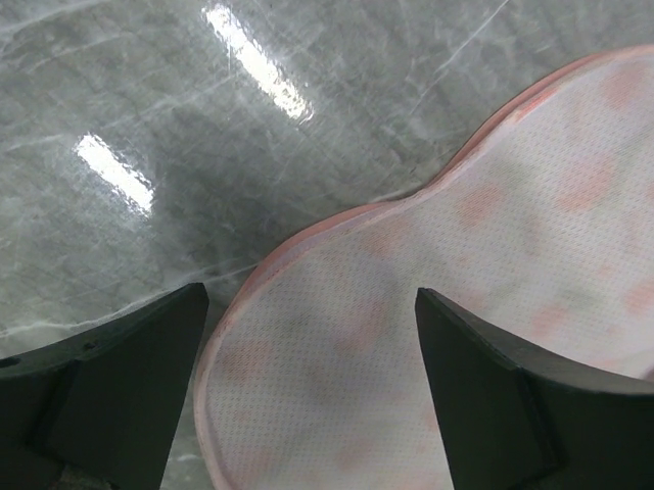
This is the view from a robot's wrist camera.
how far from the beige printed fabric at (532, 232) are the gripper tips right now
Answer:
My estimate: 0.114 metres.
